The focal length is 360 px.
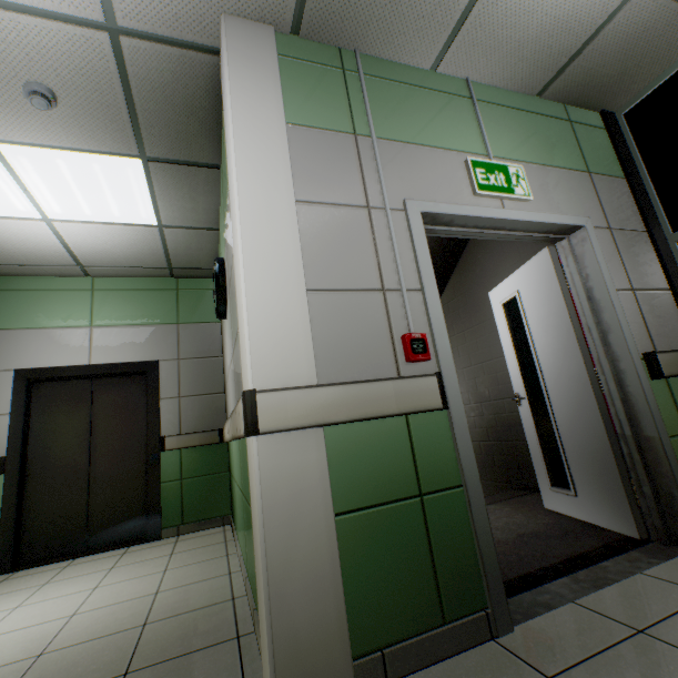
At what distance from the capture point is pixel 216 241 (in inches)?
167

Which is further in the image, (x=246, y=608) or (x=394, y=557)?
(x=246, y=608)

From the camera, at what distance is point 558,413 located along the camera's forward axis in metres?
2.86

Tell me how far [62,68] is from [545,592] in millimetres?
4044

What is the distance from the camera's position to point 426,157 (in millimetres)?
2240

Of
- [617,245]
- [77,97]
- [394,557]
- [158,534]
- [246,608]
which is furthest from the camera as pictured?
[158,534]

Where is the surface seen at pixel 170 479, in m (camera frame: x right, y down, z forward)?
(-2.04, 1.70, 4.33)

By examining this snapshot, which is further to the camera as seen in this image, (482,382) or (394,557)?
(482,382)

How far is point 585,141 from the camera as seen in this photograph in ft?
9.50

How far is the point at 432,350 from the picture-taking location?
1.85m

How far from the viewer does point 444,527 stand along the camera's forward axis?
1616mm

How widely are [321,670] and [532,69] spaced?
148 inches

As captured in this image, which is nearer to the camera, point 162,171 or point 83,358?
point 162,171

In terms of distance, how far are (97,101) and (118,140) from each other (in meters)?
0.33

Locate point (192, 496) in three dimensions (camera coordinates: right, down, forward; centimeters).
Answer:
(-178, 192, 436)

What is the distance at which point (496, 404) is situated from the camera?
450cm

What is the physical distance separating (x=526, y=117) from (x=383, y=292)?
2097 millimetres

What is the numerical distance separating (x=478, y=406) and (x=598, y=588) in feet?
10.1

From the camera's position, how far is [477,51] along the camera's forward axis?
2.40 meters

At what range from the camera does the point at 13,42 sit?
199cm

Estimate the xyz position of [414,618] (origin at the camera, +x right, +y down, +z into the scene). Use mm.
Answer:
(309, 1143, 1470)

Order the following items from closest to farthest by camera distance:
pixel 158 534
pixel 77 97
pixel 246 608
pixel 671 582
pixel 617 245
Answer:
1. pixel 671 582
2. pixel 246 608
3. pixel 77 97
4. pixel 617 245
5. pixel 158 534

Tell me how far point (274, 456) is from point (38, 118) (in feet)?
9.47
